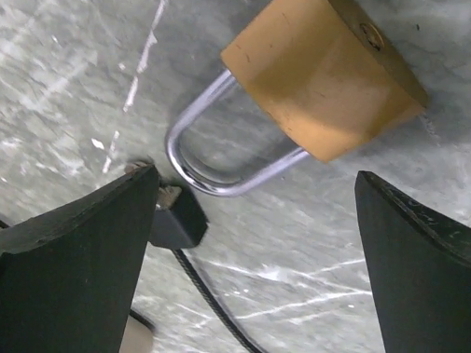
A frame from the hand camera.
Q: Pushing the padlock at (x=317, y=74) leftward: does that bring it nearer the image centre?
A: yes
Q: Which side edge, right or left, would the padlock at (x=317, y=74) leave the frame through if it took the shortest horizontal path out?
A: right
